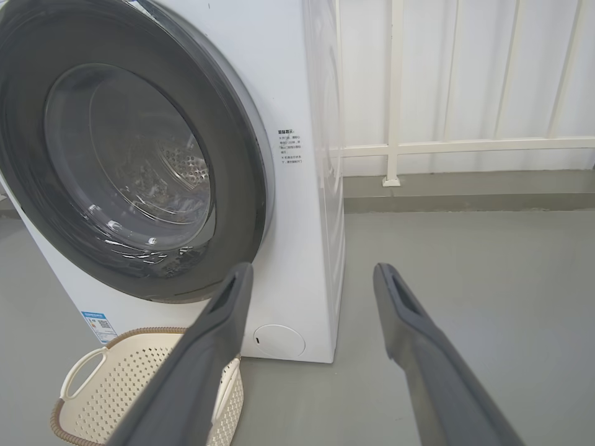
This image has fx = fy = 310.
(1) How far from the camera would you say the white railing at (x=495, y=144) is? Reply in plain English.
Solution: The white railing at (x=495, y=144) has a depth from the camera of 1.038 meters.
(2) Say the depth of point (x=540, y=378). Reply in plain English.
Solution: Along the camera's viewing axis, point (x=540, y=378) is 0.524 meters out.
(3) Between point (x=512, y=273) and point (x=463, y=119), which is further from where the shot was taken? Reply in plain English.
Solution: Between point (x=463, y=119) and point (x=512, y=273), the one lying at greater depth is point (x=463, y=119).
